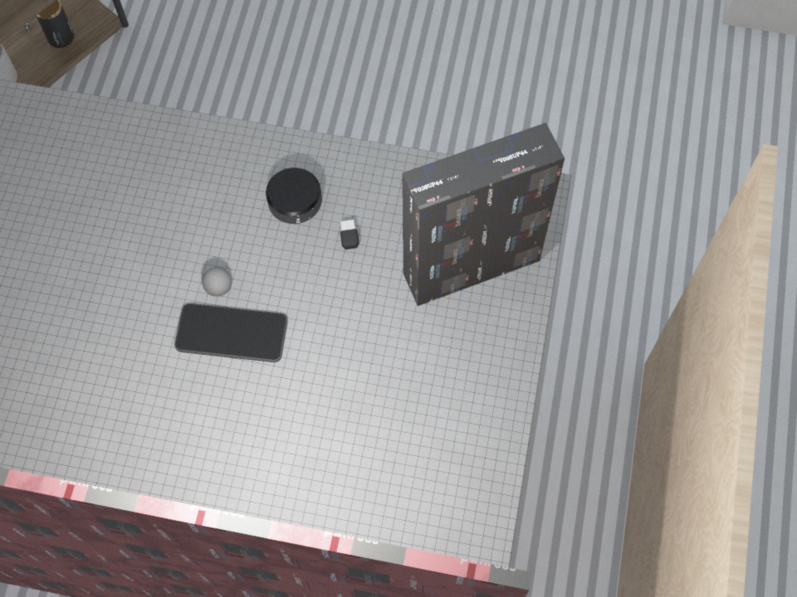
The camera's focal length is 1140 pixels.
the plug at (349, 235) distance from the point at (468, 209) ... 0.3 metres
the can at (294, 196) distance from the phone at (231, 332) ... 0.2 metres
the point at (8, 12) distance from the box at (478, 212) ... 1.5 metres
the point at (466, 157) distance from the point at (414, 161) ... 0.4 metres
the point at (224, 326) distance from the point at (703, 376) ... 0.7 metres
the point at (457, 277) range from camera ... 1.7 metres
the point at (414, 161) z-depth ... 1.8 metres
